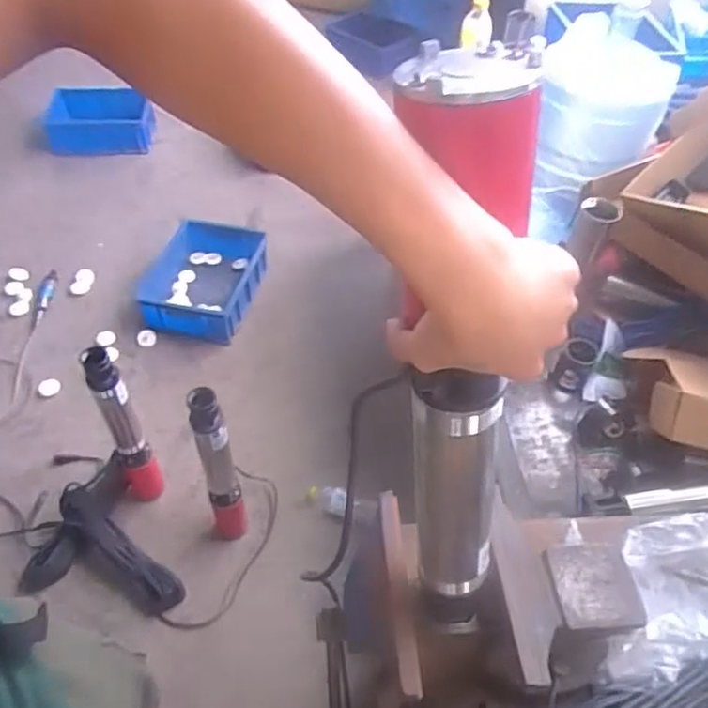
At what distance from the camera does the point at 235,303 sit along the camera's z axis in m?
2.017

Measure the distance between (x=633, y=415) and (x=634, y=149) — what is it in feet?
1.834

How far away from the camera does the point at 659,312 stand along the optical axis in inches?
47.46

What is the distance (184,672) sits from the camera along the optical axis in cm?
141.9

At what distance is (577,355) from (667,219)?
299 mm

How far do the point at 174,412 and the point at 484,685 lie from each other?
1.346m

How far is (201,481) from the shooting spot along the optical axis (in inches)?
68.26

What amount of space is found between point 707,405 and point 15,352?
75.06 inches

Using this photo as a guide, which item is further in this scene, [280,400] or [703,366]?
[280,400]

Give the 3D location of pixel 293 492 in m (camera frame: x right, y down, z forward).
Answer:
(-0.162, 0.370, 1.701)

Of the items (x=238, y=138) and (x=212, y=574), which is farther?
(x=212, y=574)

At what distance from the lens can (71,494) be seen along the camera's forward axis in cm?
157.8

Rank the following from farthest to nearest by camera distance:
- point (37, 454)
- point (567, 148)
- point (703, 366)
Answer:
point (37, 454)
point (567, 148)
point (703, 366)

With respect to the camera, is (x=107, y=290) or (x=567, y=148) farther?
(x=107, y=290)

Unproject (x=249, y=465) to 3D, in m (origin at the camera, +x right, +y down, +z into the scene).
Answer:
(-0.287, 0.305, 1.746)

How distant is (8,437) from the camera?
1.822 metres

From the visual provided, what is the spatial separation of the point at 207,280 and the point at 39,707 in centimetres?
186.7

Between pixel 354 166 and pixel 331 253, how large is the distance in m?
2.046

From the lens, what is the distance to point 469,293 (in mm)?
326

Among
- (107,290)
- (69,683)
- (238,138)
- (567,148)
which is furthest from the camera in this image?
(107,290)

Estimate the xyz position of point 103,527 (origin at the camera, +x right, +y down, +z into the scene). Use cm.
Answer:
(-60.8, 42.1, 154.7)

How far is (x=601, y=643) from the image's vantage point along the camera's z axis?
2.324 feet

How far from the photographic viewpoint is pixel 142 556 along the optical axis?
1534 mm
